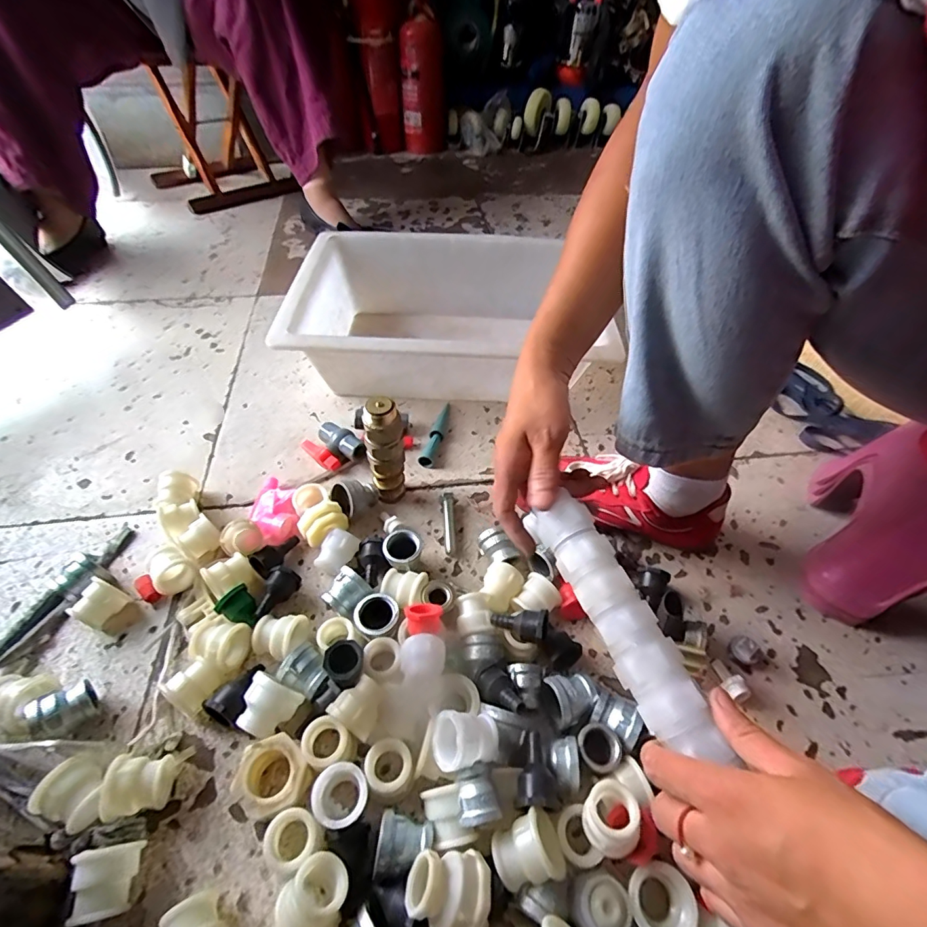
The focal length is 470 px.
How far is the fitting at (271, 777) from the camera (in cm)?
37.1
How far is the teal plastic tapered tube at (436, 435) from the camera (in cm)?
64.8
